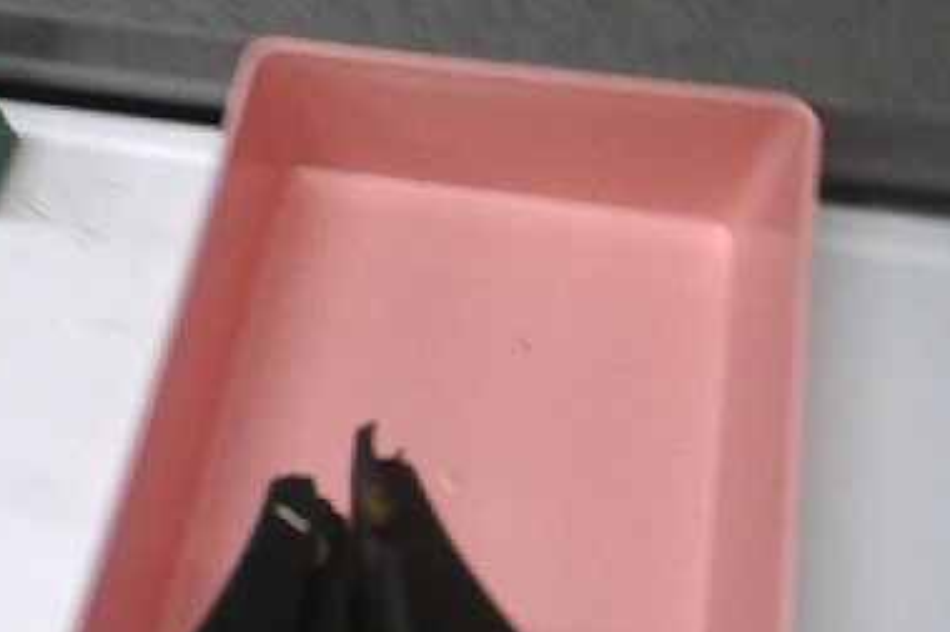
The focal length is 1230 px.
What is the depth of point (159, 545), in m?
0.494
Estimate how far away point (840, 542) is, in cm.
52.4
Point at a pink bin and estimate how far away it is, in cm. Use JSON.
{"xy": [540, 272], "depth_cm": 58.3}
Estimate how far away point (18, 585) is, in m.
0.535
